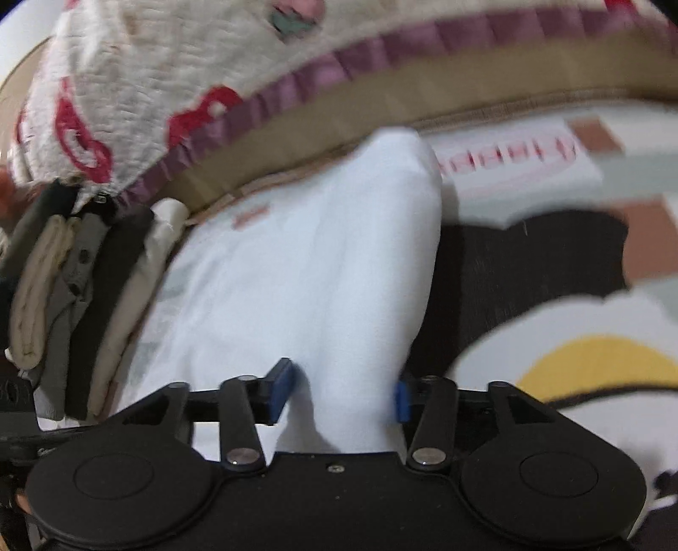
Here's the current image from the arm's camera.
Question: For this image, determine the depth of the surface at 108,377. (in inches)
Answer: roughly 14 in

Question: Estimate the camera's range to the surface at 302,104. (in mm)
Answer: roughly 345 mm

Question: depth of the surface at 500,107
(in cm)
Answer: roughly 28 cm

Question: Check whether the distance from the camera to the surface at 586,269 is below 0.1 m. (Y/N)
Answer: N

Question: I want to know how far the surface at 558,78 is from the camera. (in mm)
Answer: roughly 225 mm

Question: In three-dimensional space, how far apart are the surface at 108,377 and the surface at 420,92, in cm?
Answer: roughly 56 cm

